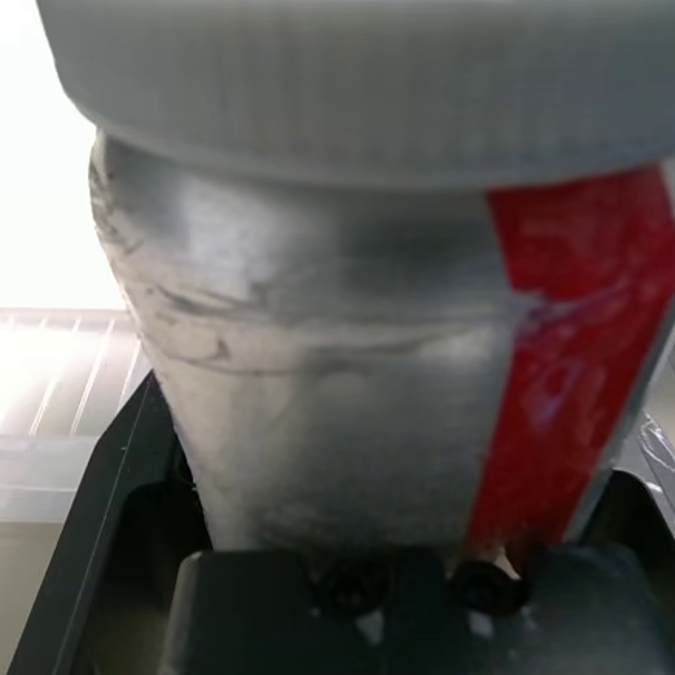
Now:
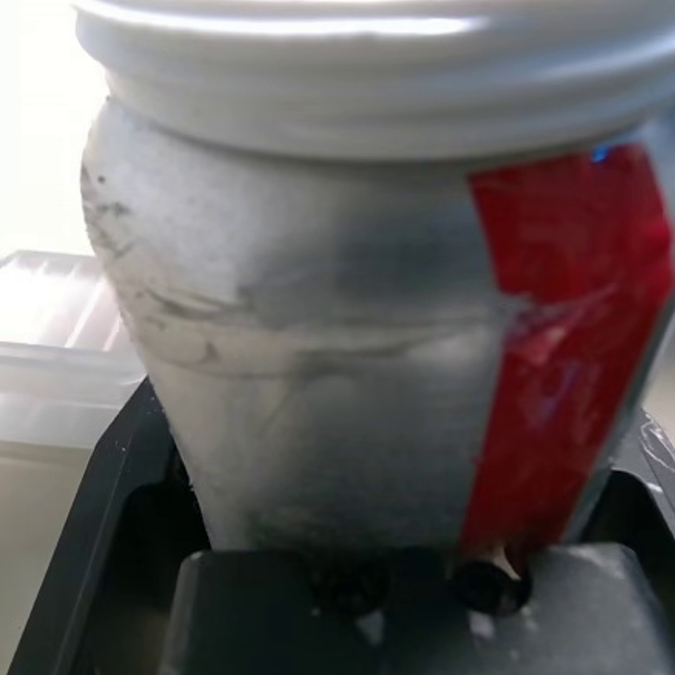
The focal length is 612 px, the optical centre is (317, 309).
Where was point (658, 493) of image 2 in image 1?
on the gripper
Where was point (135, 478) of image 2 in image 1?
on the gripper
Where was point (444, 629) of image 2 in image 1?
on the gripper
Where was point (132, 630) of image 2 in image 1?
on the gripper
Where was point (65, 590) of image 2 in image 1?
on the gripper
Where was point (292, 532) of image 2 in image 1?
on the gripper
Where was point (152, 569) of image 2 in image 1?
on the gripper
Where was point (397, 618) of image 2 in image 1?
on the gripper
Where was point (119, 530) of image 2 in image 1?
on the gripper
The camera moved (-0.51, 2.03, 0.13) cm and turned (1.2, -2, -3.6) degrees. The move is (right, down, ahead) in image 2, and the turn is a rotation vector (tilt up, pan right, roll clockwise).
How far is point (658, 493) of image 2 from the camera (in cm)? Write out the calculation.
In image 1: it moves with the camera, so can't triangulate
Depth by eye: about 7.3 cm
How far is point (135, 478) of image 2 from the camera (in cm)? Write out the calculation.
In image 1: it moves with the camera, so can't triangulate
Depth by eye: about 7.9 cm
